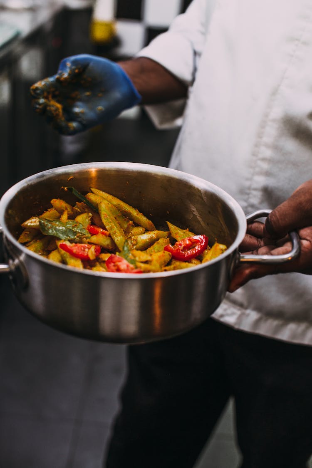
Q1. how far behind the green curry leaf near (63, 229), depth-wise, is the blue latex glove near (83, 93)? Measure in cm.
A1. 17.8

Q2. how far behind the pot handle near (272, 257), depth-wise, is the point at (90, 93)? Measure in cm.
A2. 22.6

Q3. Estimate the camera's range to the curry dish near (112, 237). Measure in cm.
A3. 79.6

Q4. What depth would a depth sensor at the camera report for the point at (175, 204)? Measure in cm.
A4. 83.4

Q5. what depth is the point at (115, 206) at
Measure in cm.
A5. 82.9

Q6. What's the z-distance of the point at (268, 357) from the camera? Measure in cm.
A6. 94.4

Q7. How distant is the green curry leaf near (63, 229) from the blue latex glove near (83, 93)? Measure in cm.
A7. 24.8

Q8. Measure the straight-line distance from the pot handle near (272, 257) to the curry dish near (112, 237). Measure in cm.
A8. 17.5

